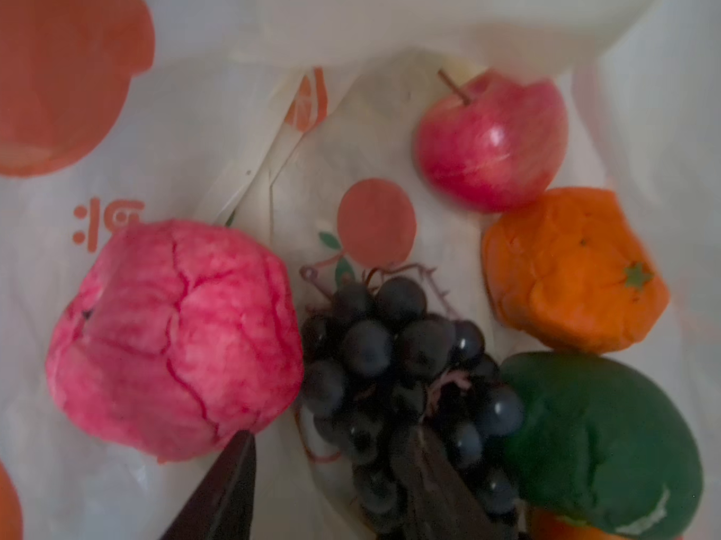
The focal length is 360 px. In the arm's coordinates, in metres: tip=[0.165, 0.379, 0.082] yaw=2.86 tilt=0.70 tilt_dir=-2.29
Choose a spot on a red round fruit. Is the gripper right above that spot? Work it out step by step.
Red round fruit: pixel (489, 142)
Where the gripper would land: (298, 410)
Offset right in the picture ≈ 0.084 m
Offset up in the picture ≈ 0.100 m
Picture right, in the arm's axes = (cos(yaw), sin(yaw)) = (cos(2.86), sin(2.86)) = (-0.961, 0.278)
Picture up, in the arm's axes = (-sin(yaw), cos(yaw)) = (-0.278, -0.961)
Move = offset right · picture right + offset up · picture up = 0.084 · (-0.961, 0.278) + 0.100 · (-0.278, -0.961) = (-0.109, -0.073) m
Goal = tip + move = (0.165, 0.379) + (-0.109, -0.073) = (0.056, 0.306) m
Distance to move = √((-0.109)² + (-0.073)²) = 0.131 m
Lined up (within 0.02 m)? 0.131 ≥ 0.02, so no
